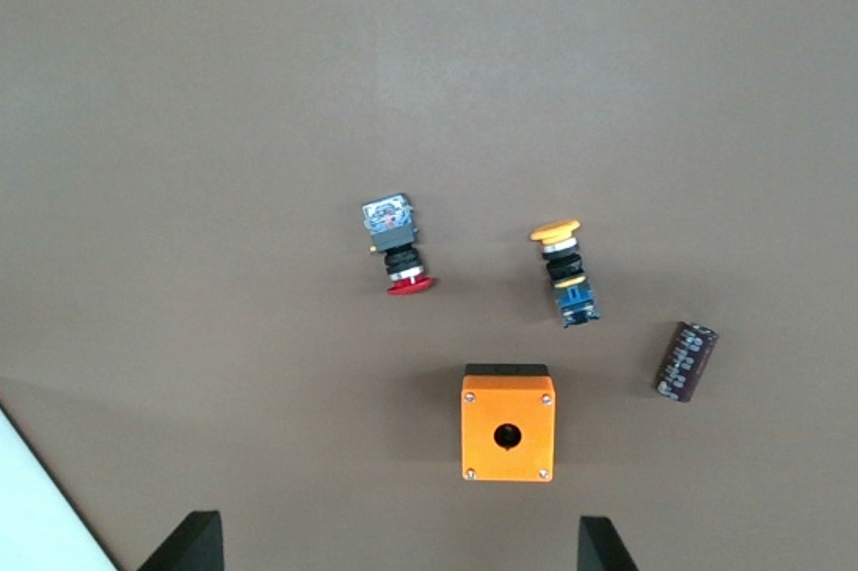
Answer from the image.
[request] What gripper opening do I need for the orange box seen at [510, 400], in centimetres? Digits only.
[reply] 7.2
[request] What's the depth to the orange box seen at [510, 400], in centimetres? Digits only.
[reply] 47.1
